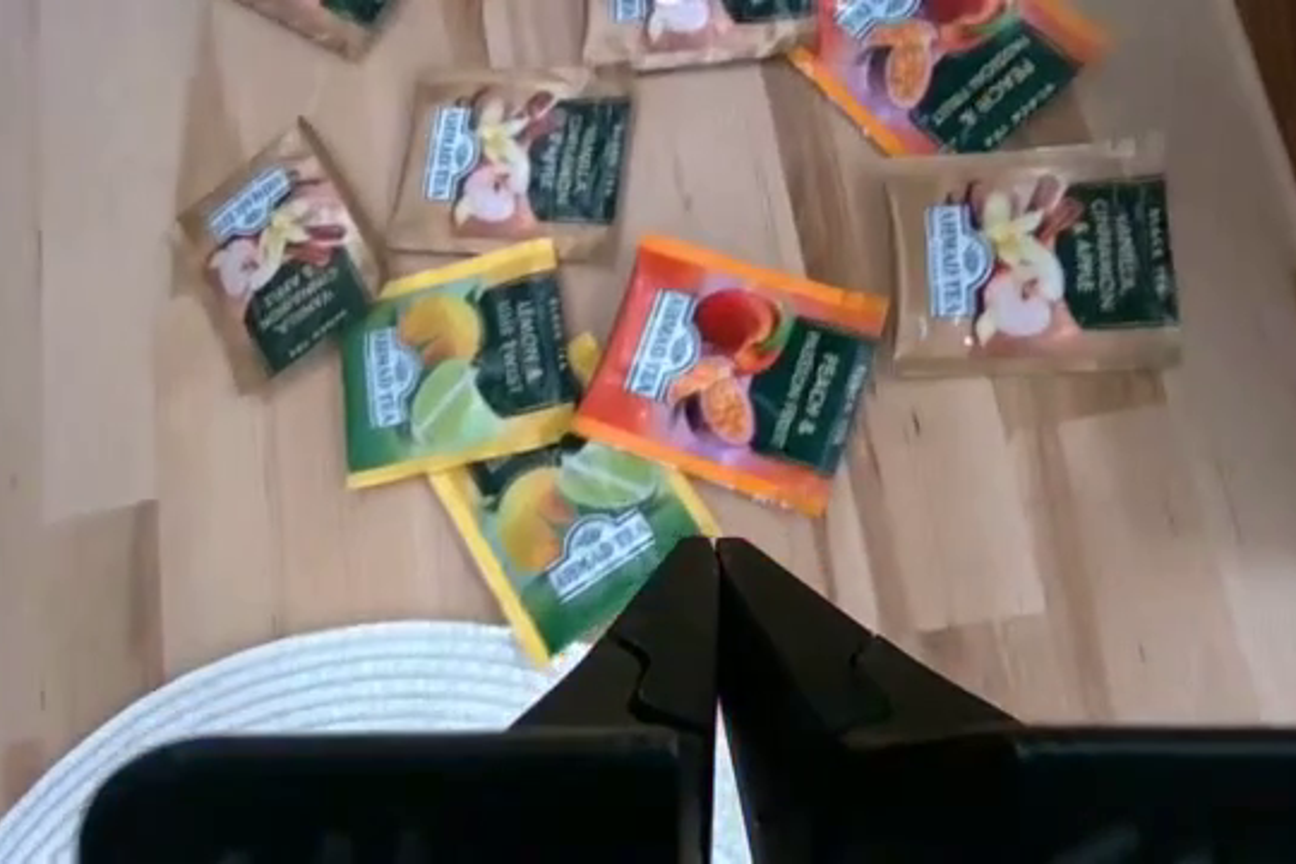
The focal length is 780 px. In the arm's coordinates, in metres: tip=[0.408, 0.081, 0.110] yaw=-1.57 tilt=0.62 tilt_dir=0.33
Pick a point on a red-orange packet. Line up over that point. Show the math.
Red-orange packet: at (728, 380)
Going straight down, the gripper lands at: (777, 585)
Gap right in the picture ≈ -0.013 m
Gap up in the picture ≈ 0.058 m
Picture right, in the arm's axes = (cos(yaw), sin(yaw)) = (cos(-1.57), sin(-1.57)) = (0.001, -1.000)
Picture up, in the arm's axes = (-sin(yaw), cos(yaw)) = (1.000, 0.001)
Move = gap right * picture right + gap up * picture up = -0.013 * (0.001, -1.000) + 0.058 * (1.000, 0.001) = (0.058, 0.013) m
New position = tip + move = (0.408, 0.081) + (0.058, 0.013) = (0.466, 0.094) m
Length of the move = sqrt(0.058^2 + 0.013^2) = 0.059 m
Already lined up (within 0.02 m)? 0.059 >= 0.02, so no
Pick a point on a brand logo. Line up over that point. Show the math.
Brand logo: at (958, 248)
Going straight down, the gripper lands at: (777, 585)
Gap right in the picture ≈ 0.054 m
Gap up in the picture ≈ 0.095 m
Picture right, in the arm's axes = (cos(yaw), sin(yaw)) = (cos(-1.57), sin(-1.57)) = (0.001, -1.000)
Picture up, in the arm's axes = (-sin(yaw), cos(yaw)) = (1.000, 0.001)
Move = gap right * picture right + gap up * picture up = 0.054 * (0.001, -1.000) + 0.095 * (1.000, 0.001) = (0.095, -0.054) m
New position = tip + move = (0.408, 0.081) + (0.095, -0.054) = (0.503, 0.027) m
Length of the move = sqrt(0.095^2 + (-0.054)^2) = 0.109 m
Already lined up (within 0.02 m)? 0.109 >= 0.02, so no
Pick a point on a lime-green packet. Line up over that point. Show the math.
Lime-green packet: at (574, 514)
Going straight down, the gripper lands at: (777, 585)
Gap right in the picture ≈ -0.058 m
Gap up in the picture ≈ 0.019 m
Picture right, in the arm's axes = (cos(yaw), sin(yaw)) = (cos(-1.57), sin(-1.57)) = (0.001, -1.000)
Picture up, in the arm's axes = (-sin(yaw), cos(yaw)) = (1.000, 0.001)
Move = gap right * picture right + gap up * picture up = -0.058 * (0.001, -1.000) + 0.019 * (1.000, 0.001) = (0.019, 0.058) m
New position = tip + move = (0.408, 0.081) + (0.019, 0.058) = (0.427, 0.139) m
Length of the move = sqrt(0.019^2 + 0.058^2) = 0.061 m
Already lined up (within 0.02 m)? 0.061 >= 0.02, so no
